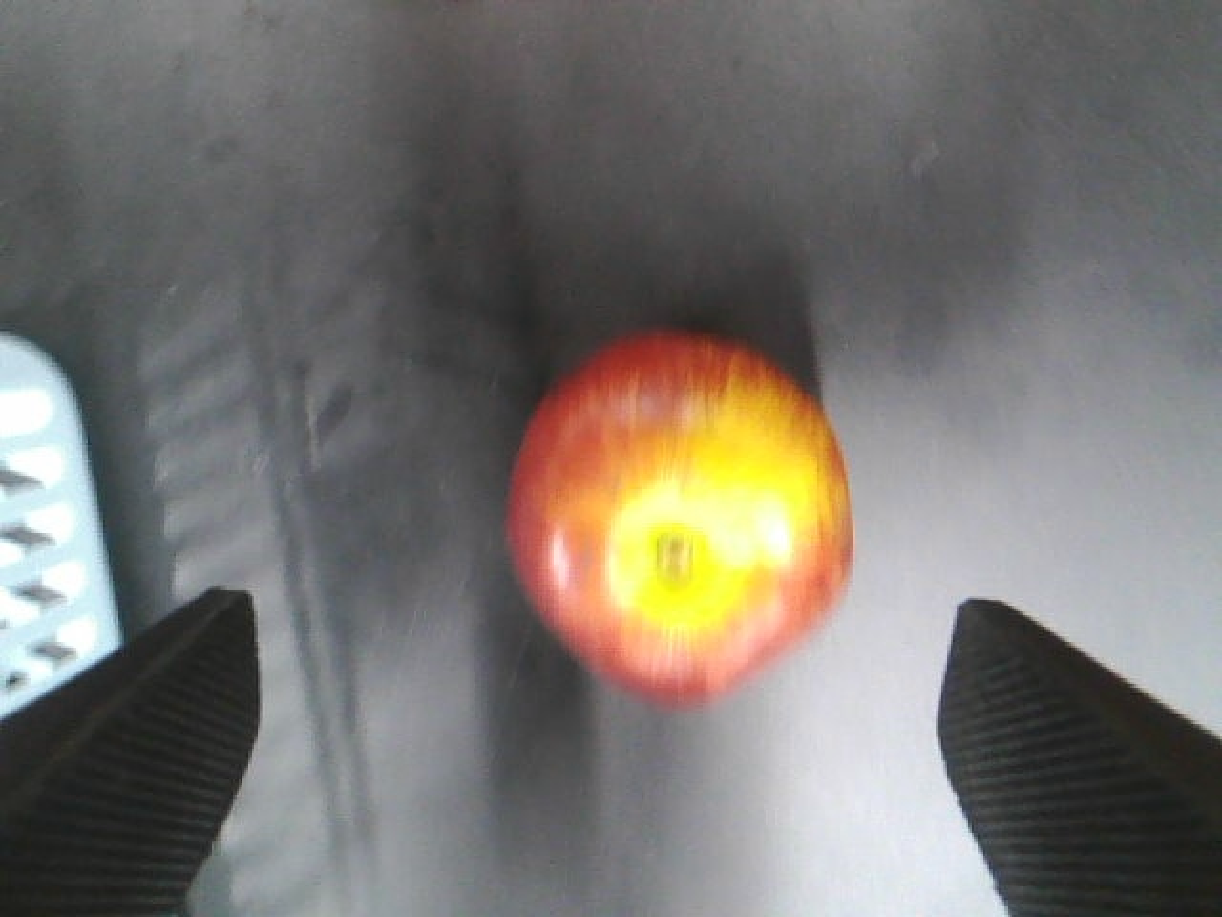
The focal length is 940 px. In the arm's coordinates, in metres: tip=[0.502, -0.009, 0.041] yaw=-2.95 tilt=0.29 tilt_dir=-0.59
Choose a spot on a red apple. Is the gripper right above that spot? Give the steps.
Red apple: pixel (680, 526)
Where the gripper would land: (664, 536)
Gap right in the picture ≈ 0.003 m
Gap up in the picture ≈ 0.001 m
Picture right, in the arm's axes = (cos(yaw), sin(yaw)) = (cos(-2.95), sin(-2.95)) = (-0.982, -0.190)
Picture up, in the arm's axes = (-sin(yaw), cos(yaw)) = (0.190, -0.982)
Move = gap right · picture right + gap up · picture up = 0.003 · (-0.982, -0.190) + 0.001 · (0.190, -0.982) = (-0.003, -0.002) m
New position = tip + move = (0.502, -0.009) + (-0.003, -0.002) = (0.499, -0.011) m
Distance to move = √((-0.003)² + (-0.002)²) = 0.004 m
Lined up (within 0.02 m)? 0.004 < 0.02, so yes
